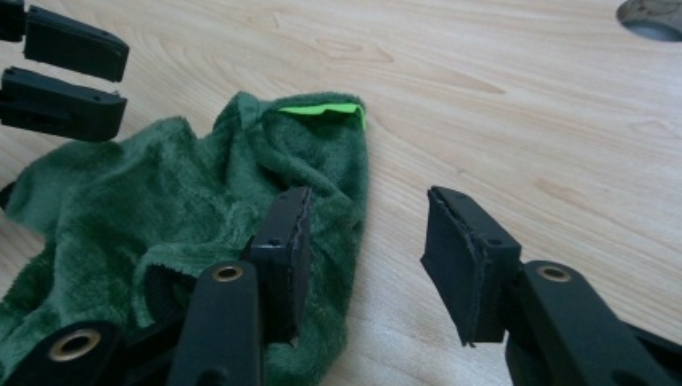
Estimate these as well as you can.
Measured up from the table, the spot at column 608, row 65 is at 0.00 metres.
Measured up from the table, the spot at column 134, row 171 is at 0.03 metres.
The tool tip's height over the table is 0.05 metres.
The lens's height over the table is 0.15 metres.
